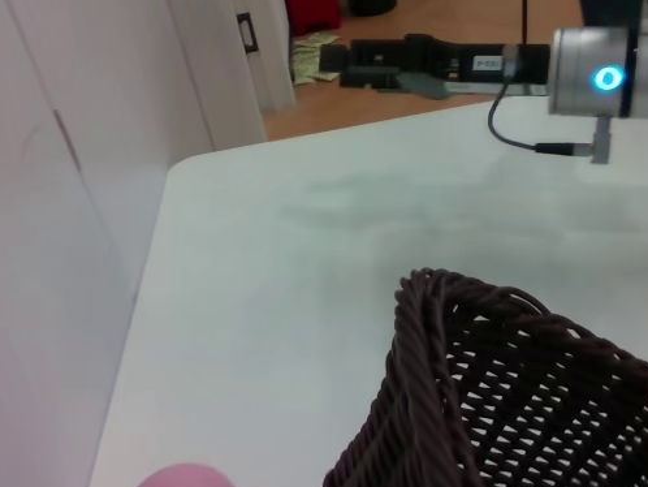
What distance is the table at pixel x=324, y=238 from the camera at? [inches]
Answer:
24 inches
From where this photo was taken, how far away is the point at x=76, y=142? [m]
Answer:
0.52 meters
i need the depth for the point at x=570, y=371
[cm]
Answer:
35 centimeters
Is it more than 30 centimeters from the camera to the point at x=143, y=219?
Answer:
Yes
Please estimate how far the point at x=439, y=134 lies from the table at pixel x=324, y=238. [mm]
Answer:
164 millimeters
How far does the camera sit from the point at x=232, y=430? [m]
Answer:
0.47 meters
